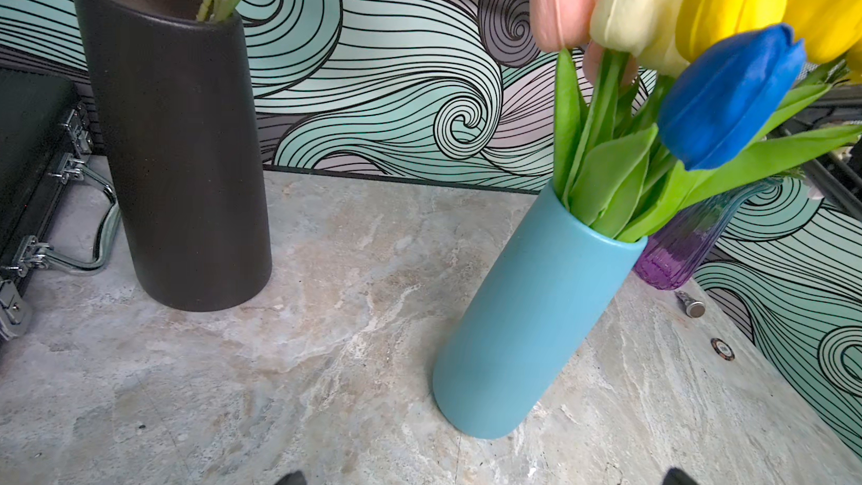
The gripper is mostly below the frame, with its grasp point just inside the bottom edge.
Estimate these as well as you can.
Along the direction of approach, how far does the light blue vase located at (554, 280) lie ahead of the tips?

134 mm

In the left-right direction, how far is the tulip located at (725, 96) from the fingers?

right: 79 mm

How big is the sideways gap from the hand to the light blue vase, and which way?

right: 44 mm

Depth of the tulip located at (725, 96) from the viewer?

114 mm

